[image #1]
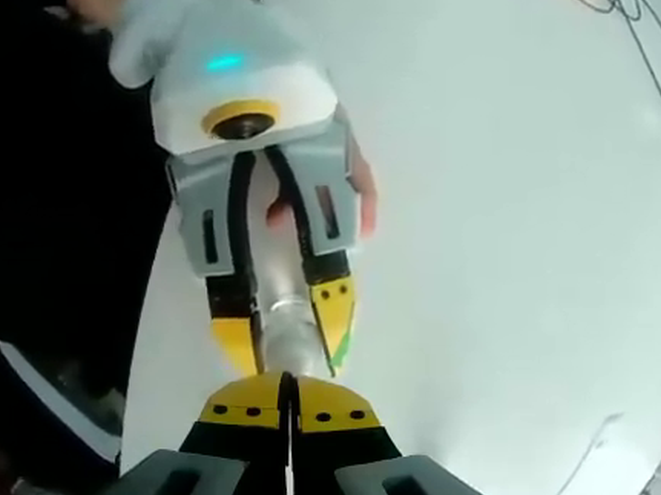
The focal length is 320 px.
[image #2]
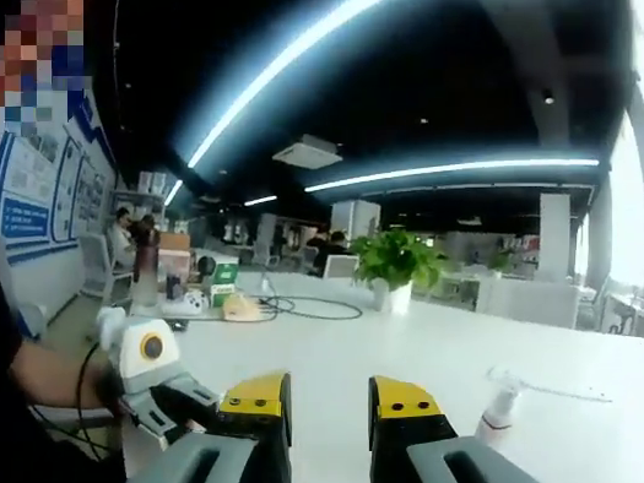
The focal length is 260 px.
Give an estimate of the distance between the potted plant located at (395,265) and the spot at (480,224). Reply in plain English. The straight-line distance between the potted plant located at (395,265) and the spot at (480,224) is 4.685 metres.
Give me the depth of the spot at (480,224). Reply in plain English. The camera depth at the spot at (480,224) is 4.514 metres.
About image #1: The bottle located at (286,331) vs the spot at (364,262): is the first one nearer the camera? Yep.
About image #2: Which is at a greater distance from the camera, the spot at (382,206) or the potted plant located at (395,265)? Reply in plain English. Of the pair the spot at (382,206) and the potted plant located at (395,265), the one farther out is the spot at (382,206).
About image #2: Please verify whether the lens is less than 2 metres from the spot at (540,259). Nope.
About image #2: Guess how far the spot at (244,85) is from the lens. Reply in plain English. The distance between the lens and the spot at (244,85) is 2.457 metres.
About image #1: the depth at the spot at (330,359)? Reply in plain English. The camera's distance to the spot at (330,359) comes out to 0.162 metres.
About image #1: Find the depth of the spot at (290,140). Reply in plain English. The estimated depth of the spot at (290,140) from the camera is 0.145 metres.
